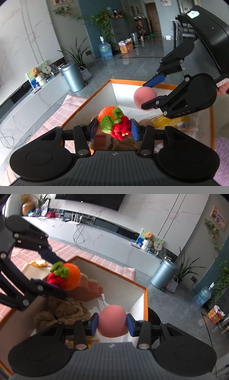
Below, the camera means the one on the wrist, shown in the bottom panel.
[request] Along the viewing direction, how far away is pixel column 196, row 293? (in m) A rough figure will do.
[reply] 1.82 meters.
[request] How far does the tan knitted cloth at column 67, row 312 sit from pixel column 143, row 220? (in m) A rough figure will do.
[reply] 1.67 meters.
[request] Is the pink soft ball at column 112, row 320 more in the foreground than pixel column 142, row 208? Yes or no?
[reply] Yes.
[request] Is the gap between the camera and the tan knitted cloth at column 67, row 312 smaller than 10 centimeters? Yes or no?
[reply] No.
